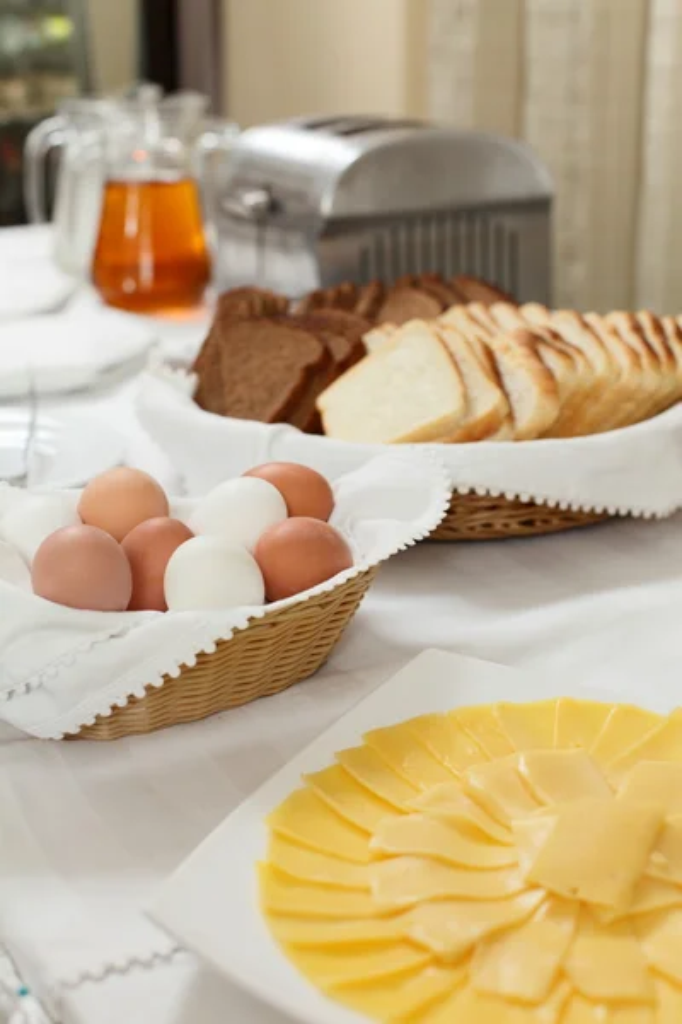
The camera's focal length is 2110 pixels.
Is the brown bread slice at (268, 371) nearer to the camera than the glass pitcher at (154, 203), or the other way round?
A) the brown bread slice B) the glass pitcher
A)

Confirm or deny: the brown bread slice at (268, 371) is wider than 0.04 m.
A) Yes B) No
A)

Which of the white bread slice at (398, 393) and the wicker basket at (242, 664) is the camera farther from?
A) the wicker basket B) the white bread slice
B)

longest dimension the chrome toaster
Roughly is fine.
0.3 m

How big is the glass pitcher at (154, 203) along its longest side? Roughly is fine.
0.2 m

